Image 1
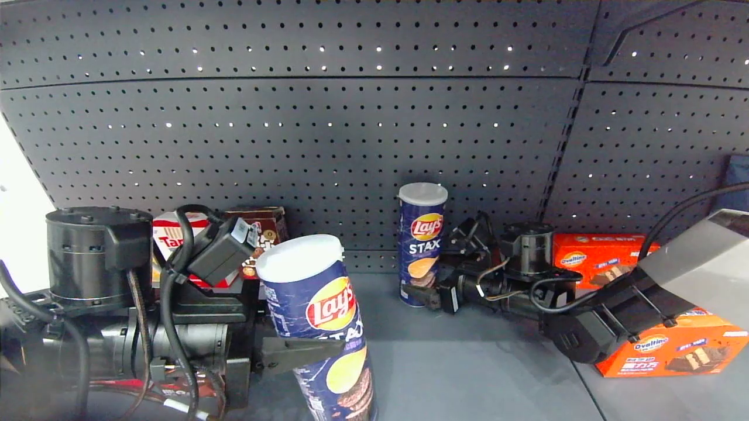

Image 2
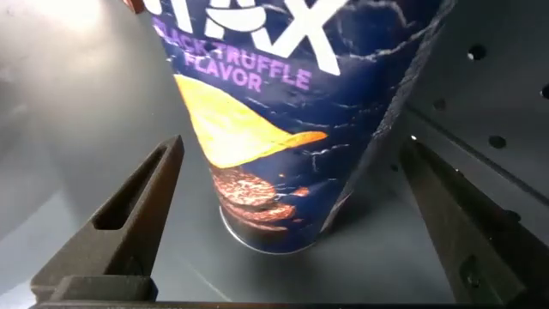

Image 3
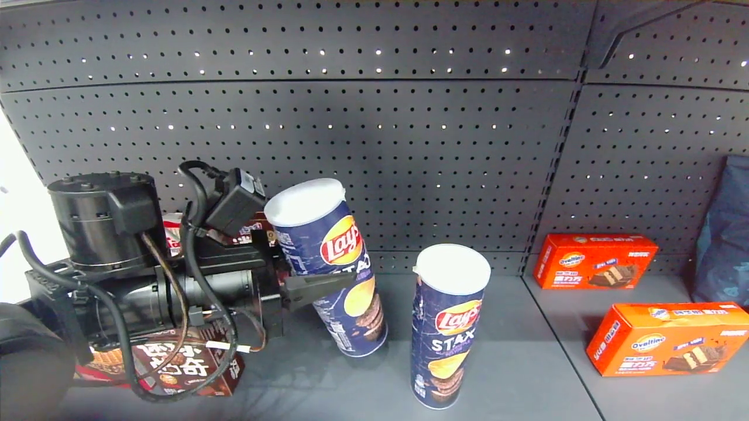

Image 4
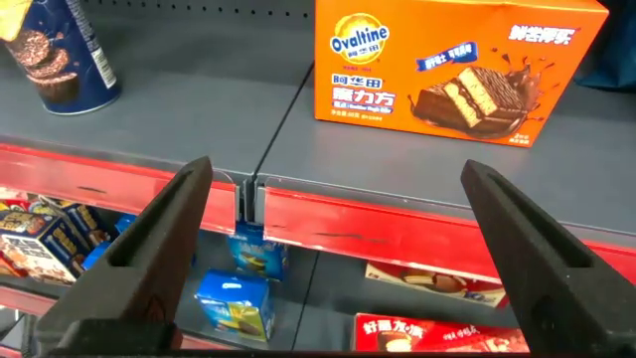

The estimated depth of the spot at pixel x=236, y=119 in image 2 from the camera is 7cm.
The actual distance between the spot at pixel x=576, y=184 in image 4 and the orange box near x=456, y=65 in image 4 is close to 12cm.
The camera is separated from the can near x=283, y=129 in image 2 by 7cm.
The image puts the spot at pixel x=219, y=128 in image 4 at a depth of 28cm.
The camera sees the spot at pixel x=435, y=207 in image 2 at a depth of 9cm.
